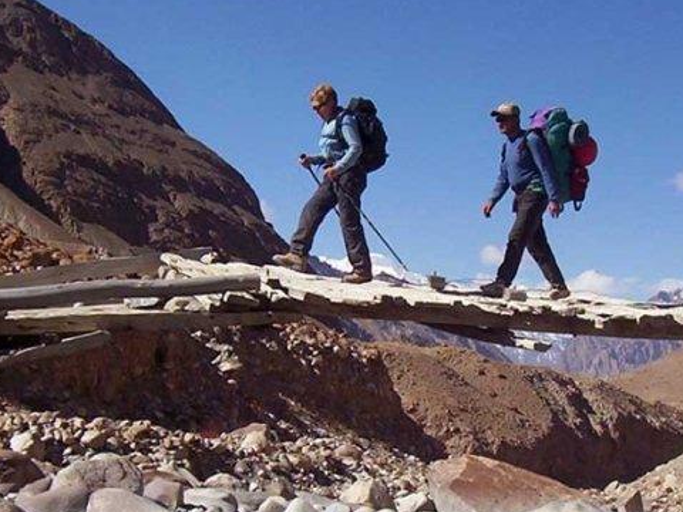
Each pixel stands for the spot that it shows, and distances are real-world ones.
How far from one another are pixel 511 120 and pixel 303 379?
26.9 m

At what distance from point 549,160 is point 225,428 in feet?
73.5

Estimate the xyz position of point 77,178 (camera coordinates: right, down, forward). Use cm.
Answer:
(-1186, -347, 5754)

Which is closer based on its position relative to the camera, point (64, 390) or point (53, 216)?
point (64, 390)

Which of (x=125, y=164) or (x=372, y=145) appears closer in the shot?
(x=372, y=145)

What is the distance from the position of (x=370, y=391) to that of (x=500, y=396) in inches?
298

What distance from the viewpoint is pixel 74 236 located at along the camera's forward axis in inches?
2019

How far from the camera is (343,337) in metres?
40.7

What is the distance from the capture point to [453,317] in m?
7.74

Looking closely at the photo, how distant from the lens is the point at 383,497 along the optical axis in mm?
21797

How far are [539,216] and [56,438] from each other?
16.1 meters

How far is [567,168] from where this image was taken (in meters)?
8.36

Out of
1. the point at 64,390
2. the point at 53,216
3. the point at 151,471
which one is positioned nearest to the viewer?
the point at 151,471

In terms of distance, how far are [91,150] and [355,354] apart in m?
26.6

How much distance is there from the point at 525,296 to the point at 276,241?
6358 centimetres

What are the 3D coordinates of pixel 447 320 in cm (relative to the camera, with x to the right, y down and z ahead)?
(68, 41, 784)

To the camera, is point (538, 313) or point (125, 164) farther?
point (125, 164)

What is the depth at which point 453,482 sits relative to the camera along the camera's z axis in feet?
74.2

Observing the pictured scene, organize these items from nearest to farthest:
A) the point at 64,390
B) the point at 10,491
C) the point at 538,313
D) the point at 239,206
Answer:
the point at 538,313, the point at 10,491, the point at 64,390, the point at 239,206

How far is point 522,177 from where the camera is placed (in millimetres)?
8405

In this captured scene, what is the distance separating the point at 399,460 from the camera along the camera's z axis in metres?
31.9

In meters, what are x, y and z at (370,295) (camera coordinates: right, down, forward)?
(0.18, 0.24, 7.64)

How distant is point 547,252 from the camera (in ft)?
28.0
